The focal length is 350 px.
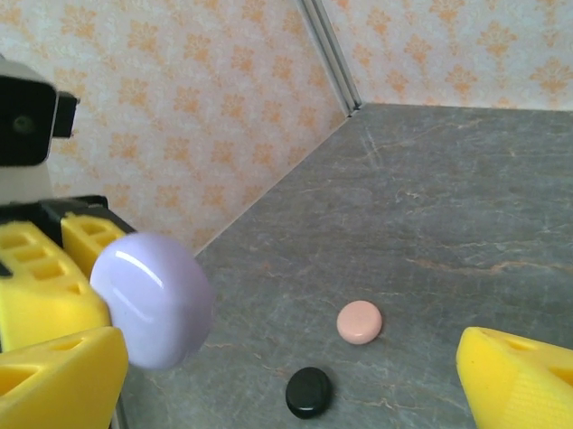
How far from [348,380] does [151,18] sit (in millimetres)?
635

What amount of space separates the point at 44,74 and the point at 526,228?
70.1cm

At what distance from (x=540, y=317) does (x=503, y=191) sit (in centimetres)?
17.5

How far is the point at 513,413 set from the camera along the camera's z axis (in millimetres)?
71

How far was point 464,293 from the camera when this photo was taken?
1.190 feet

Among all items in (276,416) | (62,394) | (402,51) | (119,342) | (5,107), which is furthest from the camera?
(402,51)

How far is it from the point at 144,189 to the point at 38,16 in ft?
1.00

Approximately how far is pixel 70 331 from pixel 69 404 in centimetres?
5.6

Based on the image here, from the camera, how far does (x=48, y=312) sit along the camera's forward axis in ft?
0.39

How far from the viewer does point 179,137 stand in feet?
2.24

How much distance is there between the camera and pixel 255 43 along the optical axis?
711mm

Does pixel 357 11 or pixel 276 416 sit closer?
pixel 276 416

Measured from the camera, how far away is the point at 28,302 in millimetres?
117

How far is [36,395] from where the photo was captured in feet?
0.21

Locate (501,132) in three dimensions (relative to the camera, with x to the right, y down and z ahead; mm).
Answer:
(318, -122, 514)

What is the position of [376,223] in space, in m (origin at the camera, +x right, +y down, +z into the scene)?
(0.128, 0.013, 0.502)

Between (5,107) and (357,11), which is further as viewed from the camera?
(357,11)

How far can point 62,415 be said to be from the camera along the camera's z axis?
7.0 cm

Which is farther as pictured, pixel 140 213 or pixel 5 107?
pixel 140 213

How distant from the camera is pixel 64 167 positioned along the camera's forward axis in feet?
1.95

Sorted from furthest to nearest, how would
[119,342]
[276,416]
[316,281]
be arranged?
1. [316,281]
2. [276,416]
3. [119,342]

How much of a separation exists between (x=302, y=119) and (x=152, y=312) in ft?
2.47

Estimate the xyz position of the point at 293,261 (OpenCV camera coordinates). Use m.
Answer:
(0.010, 0.070, 0.529)
